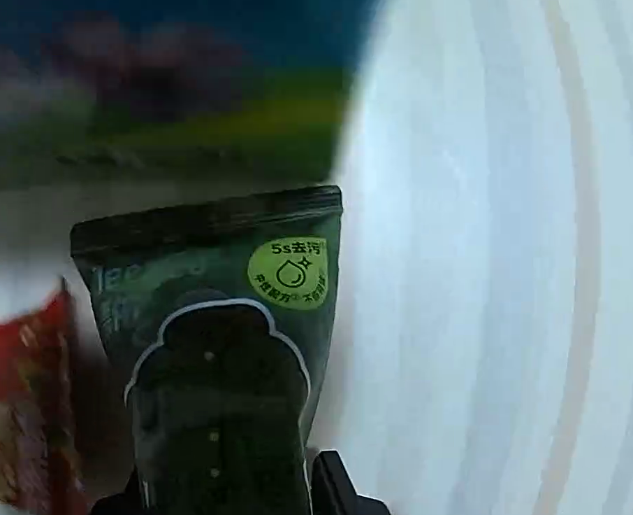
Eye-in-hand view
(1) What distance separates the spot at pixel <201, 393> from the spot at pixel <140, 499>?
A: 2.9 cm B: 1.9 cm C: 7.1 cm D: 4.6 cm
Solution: A
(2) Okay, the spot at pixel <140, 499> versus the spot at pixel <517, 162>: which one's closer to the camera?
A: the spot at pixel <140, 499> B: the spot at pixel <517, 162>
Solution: A
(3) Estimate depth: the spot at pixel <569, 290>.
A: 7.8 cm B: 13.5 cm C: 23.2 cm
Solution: B
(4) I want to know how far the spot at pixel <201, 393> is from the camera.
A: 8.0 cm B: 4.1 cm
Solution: A
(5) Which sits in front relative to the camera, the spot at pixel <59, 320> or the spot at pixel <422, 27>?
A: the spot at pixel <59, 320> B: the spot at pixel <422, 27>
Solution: A
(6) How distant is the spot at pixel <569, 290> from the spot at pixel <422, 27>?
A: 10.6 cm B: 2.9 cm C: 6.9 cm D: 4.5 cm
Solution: A
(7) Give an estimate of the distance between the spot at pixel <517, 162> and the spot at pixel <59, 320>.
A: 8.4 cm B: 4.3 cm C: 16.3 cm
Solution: C
